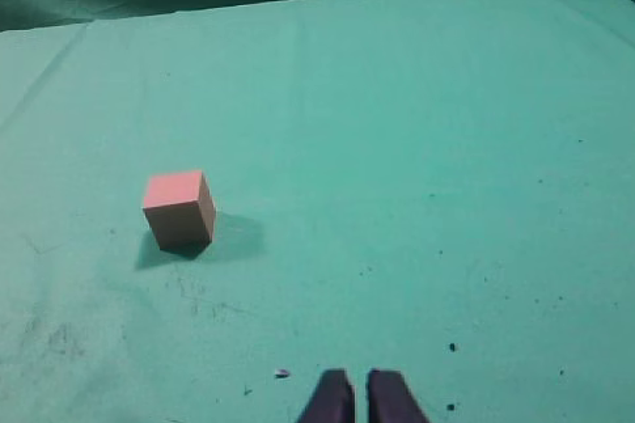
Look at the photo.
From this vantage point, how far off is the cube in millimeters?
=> 349
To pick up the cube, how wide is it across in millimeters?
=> 39
